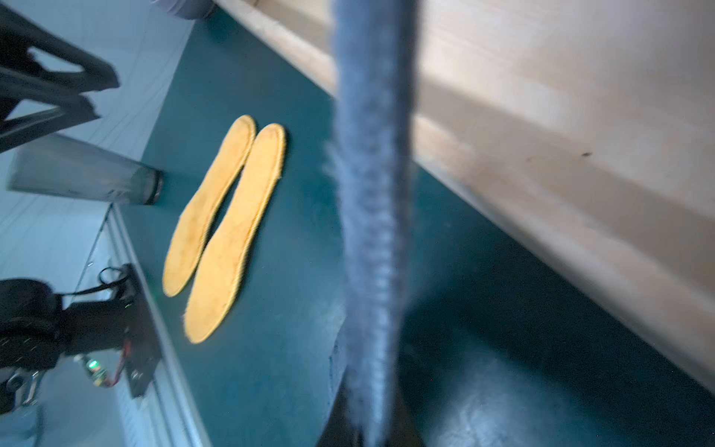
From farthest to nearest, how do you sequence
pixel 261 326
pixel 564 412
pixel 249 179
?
pixel 249 179 > pixel 261 326 > pixel 564 412

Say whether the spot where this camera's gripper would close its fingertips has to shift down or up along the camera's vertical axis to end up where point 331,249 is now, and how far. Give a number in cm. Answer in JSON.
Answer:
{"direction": "up", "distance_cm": 2.8}

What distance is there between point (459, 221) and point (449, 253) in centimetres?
2.0

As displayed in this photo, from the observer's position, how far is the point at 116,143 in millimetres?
502

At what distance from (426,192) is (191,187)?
0.348 m

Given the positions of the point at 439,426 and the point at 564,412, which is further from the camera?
the point at 439,426

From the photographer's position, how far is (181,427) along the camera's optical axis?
26.3 centimetres

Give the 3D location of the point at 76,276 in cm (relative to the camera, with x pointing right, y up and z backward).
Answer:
(-63.4, -11.9, -55.0)

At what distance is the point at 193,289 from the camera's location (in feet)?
0.953

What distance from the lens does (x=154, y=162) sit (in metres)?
0.451

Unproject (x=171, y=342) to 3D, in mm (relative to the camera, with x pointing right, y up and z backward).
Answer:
(-237, -142, -306)

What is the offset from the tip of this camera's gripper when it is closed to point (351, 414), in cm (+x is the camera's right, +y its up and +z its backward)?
(-0.4, 0.3, 2.9)

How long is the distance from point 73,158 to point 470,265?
0.498 meters

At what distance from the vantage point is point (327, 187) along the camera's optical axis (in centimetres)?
22.0

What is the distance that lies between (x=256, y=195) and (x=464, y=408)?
24.1 centimetres

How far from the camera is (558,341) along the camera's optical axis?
12.2 cm

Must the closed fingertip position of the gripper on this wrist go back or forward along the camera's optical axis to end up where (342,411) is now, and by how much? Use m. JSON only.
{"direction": "back", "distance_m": 0.028}

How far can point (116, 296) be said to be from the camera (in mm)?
362

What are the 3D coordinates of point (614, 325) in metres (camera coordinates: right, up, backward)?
(0.112, -0.045, -0.113)

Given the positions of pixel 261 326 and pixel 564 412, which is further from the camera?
pixel 261 326

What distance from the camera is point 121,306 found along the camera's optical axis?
344 mm

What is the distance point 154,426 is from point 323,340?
0.268 meters

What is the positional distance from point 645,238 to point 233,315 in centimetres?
30.5

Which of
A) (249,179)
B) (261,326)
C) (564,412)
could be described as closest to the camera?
(564,412)

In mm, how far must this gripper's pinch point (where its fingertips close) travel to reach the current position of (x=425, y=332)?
70

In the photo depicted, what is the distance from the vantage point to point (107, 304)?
335mm
